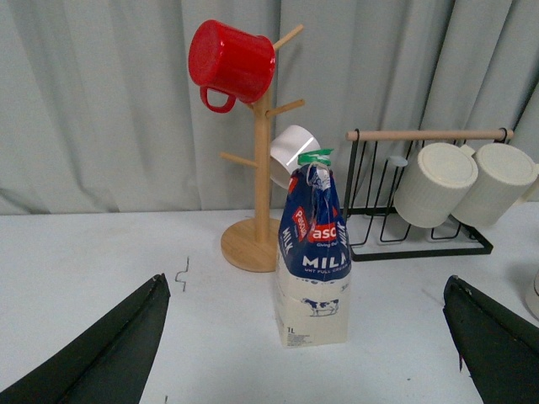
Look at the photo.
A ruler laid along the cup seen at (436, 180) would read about 12 centimeters.
